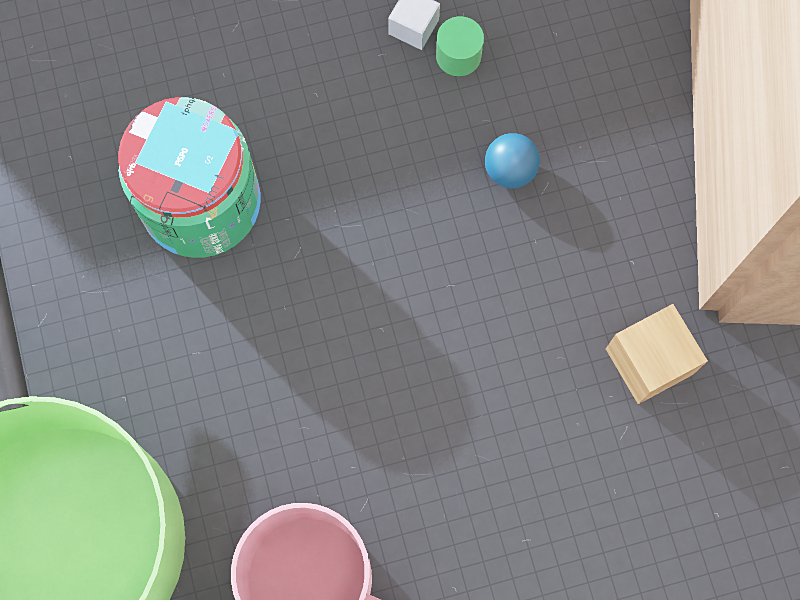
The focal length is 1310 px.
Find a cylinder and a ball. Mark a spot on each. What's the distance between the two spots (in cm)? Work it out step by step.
Cylinder: pixel (459, 46), depth ≈ 96.5 cm
Ball: pixel (512, 160), depth ≈ 93.3 cm
Gap across the image ≈ 9.5 cm
Depth gap = 96.5 − 93.3 = 3.2 cm
Straight-line distance = √(gap across the image² + depth gap²) = √(9.5² + 3.2²) = 10.0 cm
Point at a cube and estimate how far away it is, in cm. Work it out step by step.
Location: (414, 21)
Edges: (394, 8), (433, 28)
Apparent size = √((433 − 394)² + (28 − 8)²) = 44 px
Physical size ≈ 3.3 cm
Depth = focal length × physical size / apparent size = 1310 × 3.3 / 44 = 98.2 cm
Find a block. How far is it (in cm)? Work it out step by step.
Location: (655, 353)
Edges: (621, 373), (690, 333)
Apparent size = √((690 − 621)² + (373 − 333)²) = 80 px
Physical size ≈ 5.7 cm
Depth = focal length × physical size / apparent size = 1310 × 5.7 / 80 = 93.3 cm
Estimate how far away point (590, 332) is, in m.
0.94
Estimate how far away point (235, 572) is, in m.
0.82
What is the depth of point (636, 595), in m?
0.89
